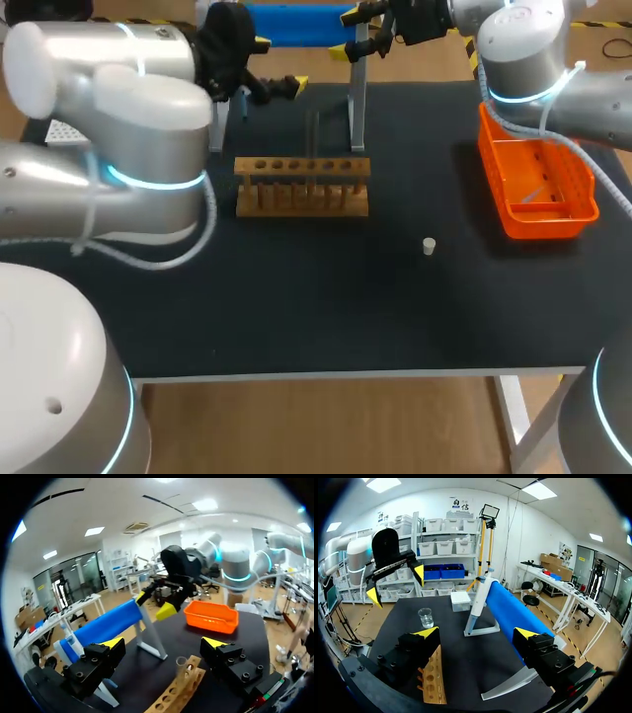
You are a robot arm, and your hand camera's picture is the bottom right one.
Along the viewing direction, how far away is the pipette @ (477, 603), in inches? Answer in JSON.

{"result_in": 11.5}

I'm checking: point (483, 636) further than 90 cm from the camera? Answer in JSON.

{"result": false}

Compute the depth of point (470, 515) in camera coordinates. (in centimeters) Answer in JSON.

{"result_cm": 182.8}

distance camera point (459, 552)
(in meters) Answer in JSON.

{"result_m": 1.644}

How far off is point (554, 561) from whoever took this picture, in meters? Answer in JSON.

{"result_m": 2.525}

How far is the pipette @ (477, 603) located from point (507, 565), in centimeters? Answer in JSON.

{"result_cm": 252.9}

